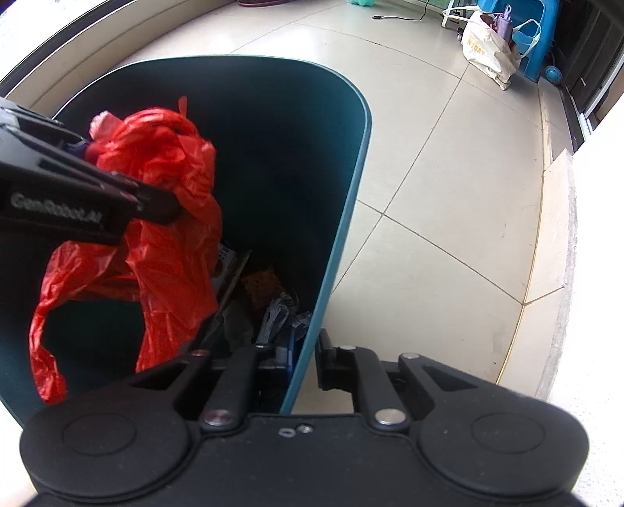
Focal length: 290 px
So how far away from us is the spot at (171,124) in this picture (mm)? 128 mm.
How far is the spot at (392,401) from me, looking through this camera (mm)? 63 mm.
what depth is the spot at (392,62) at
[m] 0.608 m.
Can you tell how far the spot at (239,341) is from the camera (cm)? 33.0 cm.
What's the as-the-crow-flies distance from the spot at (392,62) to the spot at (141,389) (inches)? 33.4 in.
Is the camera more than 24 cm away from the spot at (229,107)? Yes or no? No.
